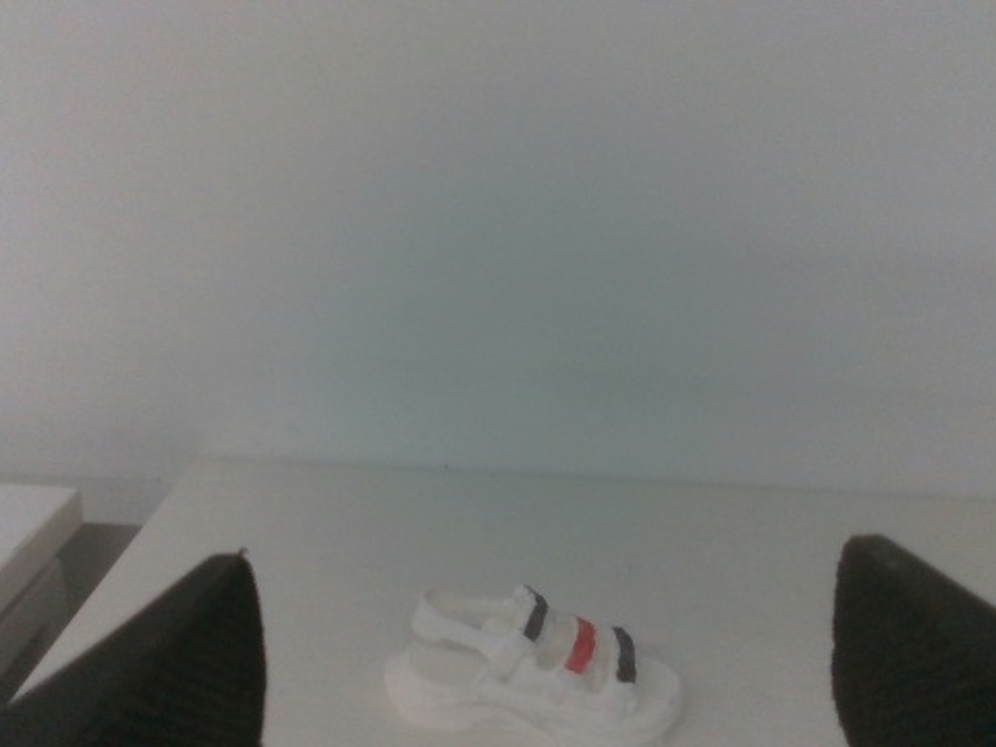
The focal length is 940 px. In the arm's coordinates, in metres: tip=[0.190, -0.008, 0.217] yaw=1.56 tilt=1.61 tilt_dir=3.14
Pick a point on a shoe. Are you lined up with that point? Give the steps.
Shoe: at (536, 665)
Spot straight below the gripper: below the picture
Gap right in the picture: about 0.020 m
Gap up in the picture: about 0.238 m
Picture right, in the arm's axes = (cos(yaw), sin(yaw)) = (cos(1.56), sin(1.56)) = (0.011, 1.000)
Picture up, in the arm's axes = (-sin(yaw), cos(yaw)) = (-1.000, 0.011)
Move = gap right * picture right + gap up * picture up = 0.020 * (0.011, 1.000) + 0.238 * (-1.000, 0.011) = (-0.238, 0.023) m
New position = tip + move = (0.190, -0.008) + (-0.238, 0.023) = (-0.048, 0.015) m
Length of the move = sqrt((-0.238)^2 + 0.023^2) = 0.239 m
Lined up (within 0.02 m)? 0.239 >= 0.02, so no
